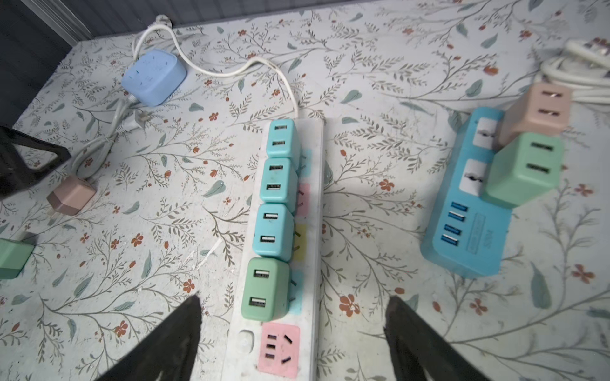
To slide the blue strip at (472,237) horizontally in the image until it touches the green plug, which way does the blue strip at (472,237) move, left or right? Left.
In a copy of this image mirrored left-to-right, is the blue strip at (472,237) to the right or left of the green plug? Left.
Viewed upside down, would the white power strip at (315,204) look lower in the photo than the green plug? Yes.
